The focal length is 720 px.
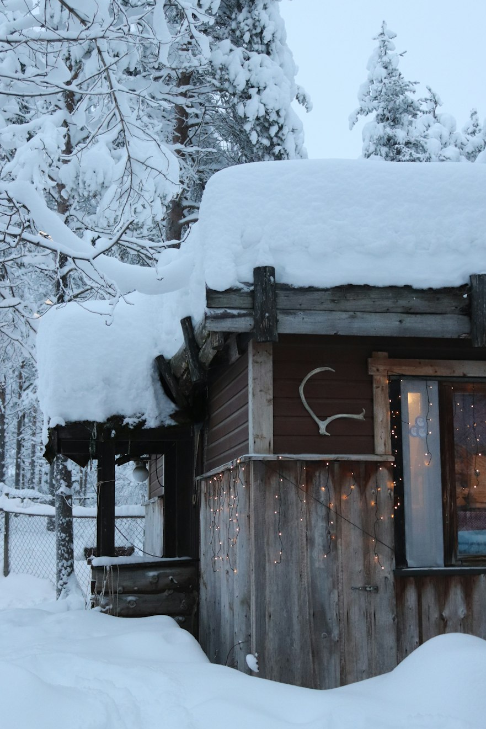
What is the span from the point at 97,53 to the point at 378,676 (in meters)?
6.19

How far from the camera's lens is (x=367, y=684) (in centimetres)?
485

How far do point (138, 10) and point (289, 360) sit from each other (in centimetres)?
544

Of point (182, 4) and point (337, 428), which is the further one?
point (182, 4)

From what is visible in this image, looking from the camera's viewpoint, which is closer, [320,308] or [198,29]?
[320,308]

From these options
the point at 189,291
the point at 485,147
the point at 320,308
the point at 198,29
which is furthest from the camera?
the point at 485,147

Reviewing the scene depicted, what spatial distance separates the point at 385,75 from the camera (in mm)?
24113

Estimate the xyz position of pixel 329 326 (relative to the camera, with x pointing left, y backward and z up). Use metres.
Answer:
(-0.64, -5.39, 0.28)

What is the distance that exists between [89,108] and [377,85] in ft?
40.4

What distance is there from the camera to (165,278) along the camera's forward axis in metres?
6.47

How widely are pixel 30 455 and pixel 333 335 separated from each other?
34390mm

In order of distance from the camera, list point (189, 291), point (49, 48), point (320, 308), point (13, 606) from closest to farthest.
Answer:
point (320, 308)
point (189, 291)
point (49, 48)
point (13, 606)

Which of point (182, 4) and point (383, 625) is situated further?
point (182, 4)

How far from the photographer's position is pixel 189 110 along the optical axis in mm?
16000

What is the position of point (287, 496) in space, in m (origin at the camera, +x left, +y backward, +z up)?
(-0.35, -5.63, -1.04)

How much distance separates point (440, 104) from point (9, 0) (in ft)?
67.3

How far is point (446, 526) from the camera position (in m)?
5.97

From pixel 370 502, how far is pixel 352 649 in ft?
3.76

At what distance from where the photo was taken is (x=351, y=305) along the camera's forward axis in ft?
17.7

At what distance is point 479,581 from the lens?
19.4 ft

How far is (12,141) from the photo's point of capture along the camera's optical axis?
1272 cm

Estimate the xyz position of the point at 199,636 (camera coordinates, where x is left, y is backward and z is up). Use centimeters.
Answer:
(51, -835, -316)

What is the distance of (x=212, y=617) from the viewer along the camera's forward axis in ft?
24.1
